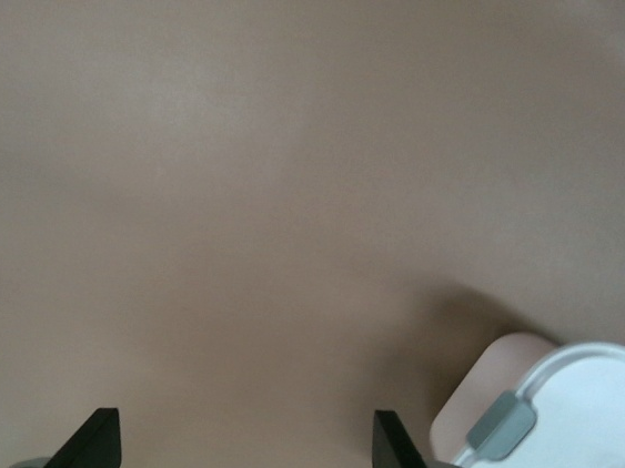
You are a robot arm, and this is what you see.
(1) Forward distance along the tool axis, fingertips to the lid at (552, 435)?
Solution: Around 0.214 metres forward.
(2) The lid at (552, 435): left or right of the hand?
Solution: Right!
